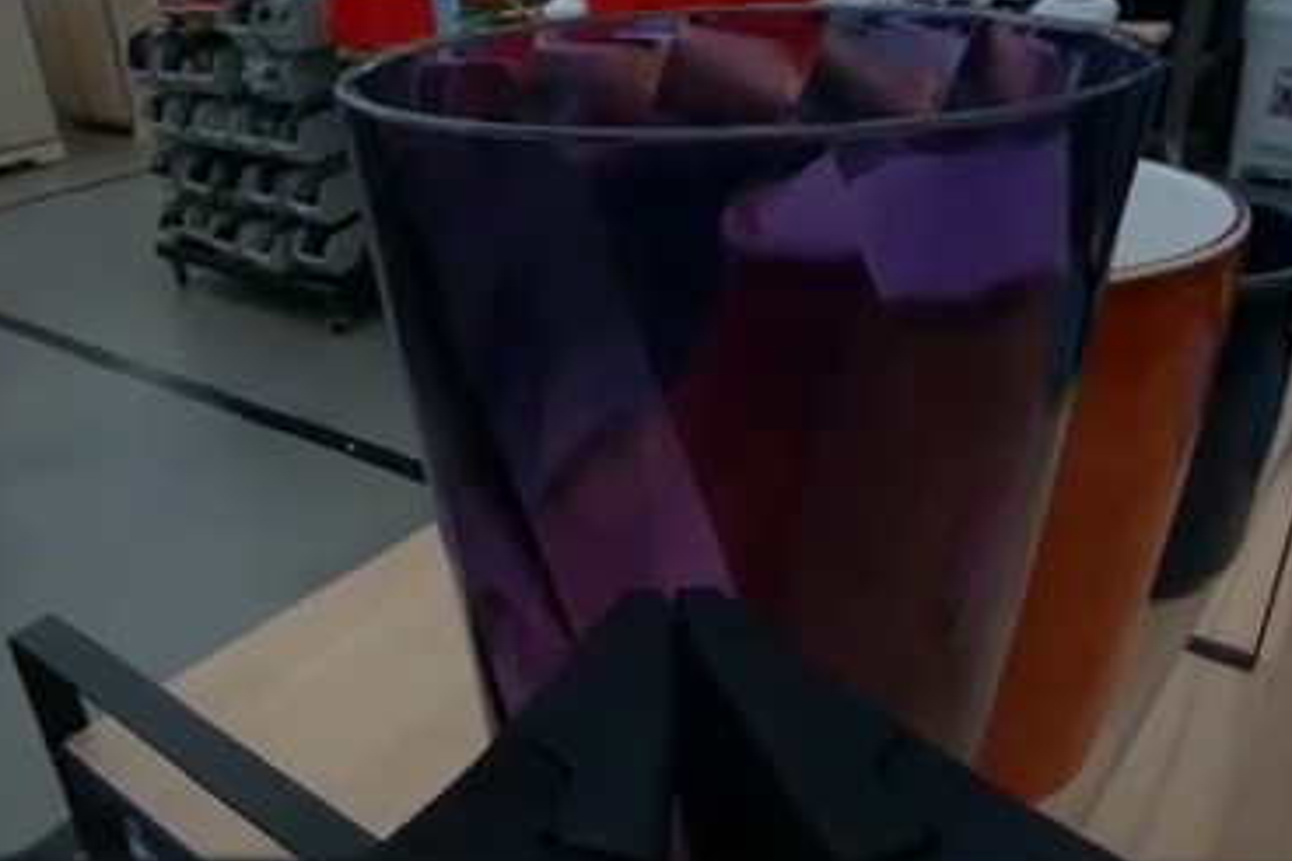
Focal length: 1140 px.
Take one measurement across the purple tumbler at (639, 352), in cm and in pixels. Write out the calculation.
Real size ≈ 7.4 cm
Edge pixels: (396, 330), (1069, 392)
Size in the image = √((1069 − 396)² + (392 − 330)²) = 676 px
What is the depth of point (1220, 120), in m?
3.62
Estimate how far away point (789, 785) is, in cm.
6.9
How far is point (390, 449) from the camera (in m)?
2.38
